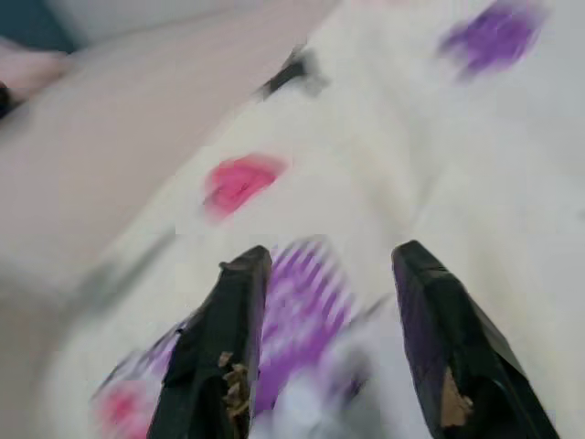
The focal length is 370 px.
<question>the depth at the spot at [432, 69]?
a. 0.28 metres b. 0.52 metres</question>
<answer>a. 0.28 metres</answer>
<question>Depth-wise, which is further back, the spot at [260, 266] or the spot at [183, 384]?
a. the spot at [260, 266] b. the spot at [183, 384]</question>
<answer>a. the spot at [260, 266]</answer>
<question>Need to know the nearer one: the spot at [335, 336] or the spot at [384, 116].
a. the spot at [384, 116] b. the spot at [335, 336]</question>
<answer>b. the spot at [335, 336]</answer>
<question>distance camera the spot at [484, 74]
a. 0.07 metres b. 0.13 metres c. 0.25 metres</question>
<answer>c. 0.25 metres</answer>
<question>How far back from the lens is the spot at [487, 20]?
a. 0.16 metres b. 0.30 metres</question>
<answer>b. 0.30 metres</answer>
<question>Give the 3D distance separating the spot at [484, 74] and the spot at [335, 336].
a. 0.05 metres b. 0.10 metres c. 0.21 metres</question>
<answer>c. 0.21 metres</answer>
